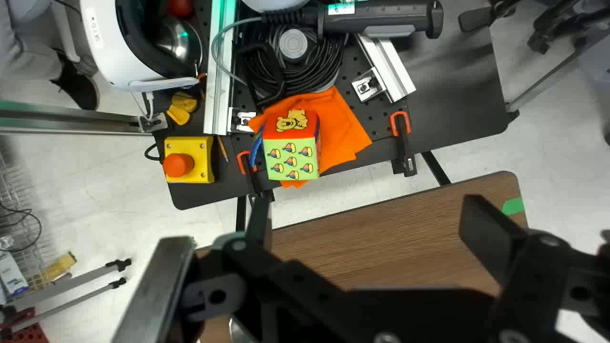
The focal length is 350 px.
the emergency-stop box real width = 8 cm
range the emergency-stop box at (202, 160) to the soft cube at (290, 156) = 16 cm
